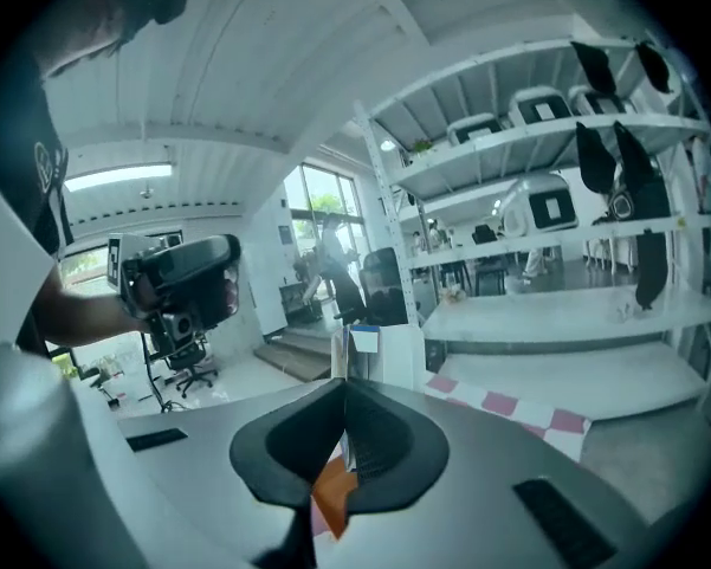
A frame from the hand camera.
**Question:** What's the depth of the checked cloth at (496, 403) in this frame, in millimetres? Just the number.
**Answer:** 323

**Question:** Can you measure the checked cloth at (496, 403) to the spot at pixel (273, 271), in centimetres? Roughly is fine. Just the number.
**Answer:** 384

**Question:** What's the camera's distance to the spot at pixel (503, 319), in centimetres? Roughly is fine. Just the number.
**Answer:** 73

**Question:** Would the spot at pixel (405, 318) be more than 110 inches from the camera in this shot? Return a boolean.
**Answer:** false

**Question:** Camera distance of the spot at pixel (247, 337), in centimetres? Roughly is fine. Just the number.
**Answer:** 271

